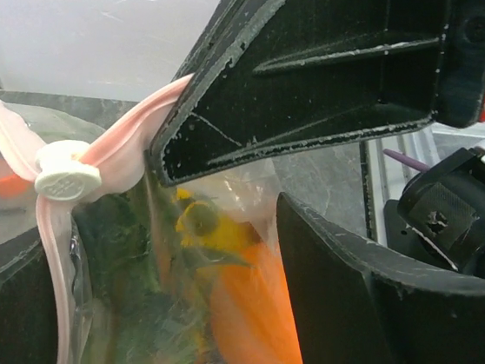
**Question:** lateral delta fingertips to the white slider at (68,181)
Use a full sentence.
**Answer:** The sideways correction needed to align the end effector with the white slider at (68,181) is 1.1 in to the left.

